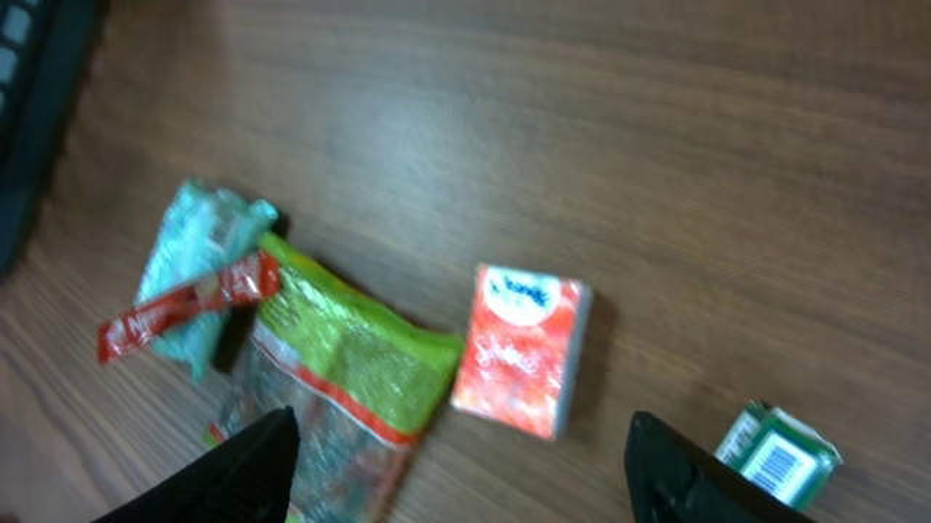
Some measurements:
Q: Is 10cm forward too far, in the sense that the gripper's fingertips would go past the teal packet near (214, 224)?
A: no
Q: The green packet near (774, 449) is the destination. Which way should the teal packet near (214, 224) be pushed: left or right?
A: right
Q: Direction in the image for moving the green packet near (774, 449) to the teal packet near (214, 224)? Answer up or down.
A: up
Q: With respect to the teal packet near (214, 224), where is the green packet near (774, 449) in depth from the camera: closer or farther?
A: closer
